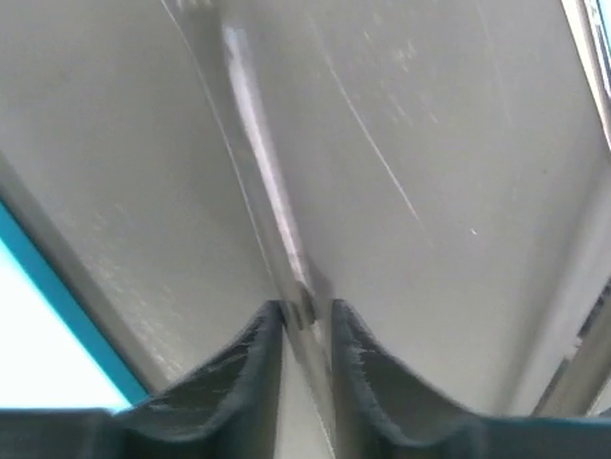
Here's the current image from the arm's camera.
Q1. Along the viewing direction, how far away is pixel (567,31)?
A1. Around 5.3 inches

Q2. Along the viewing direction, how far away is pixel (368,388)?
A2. Around 3.3 inches

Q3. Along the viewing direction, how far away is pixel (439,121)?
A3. Around 5.6 inches

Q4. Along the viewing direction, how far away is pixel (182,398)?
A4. Around 3.2 inches

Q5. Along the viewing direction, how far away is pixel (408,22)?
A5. Around 5.3 inches

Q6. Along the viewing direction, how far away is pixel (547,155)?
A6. Around 5.7 inches

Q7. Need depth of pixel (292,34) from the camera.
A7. Around 5.3 inches

